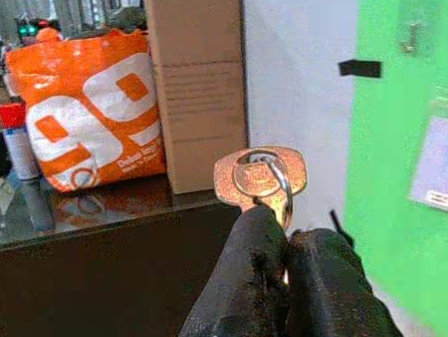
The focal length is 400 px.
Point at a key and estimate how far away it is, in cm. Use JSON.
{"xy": [268, 175], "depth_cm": 11.8}
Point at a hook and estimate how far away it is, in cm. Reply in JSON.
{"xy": [407, 47], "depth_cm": 38.1}
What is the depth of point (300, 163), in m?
0.122
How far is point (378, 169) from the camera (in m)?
0.456
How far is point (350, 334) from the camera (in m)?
0.061
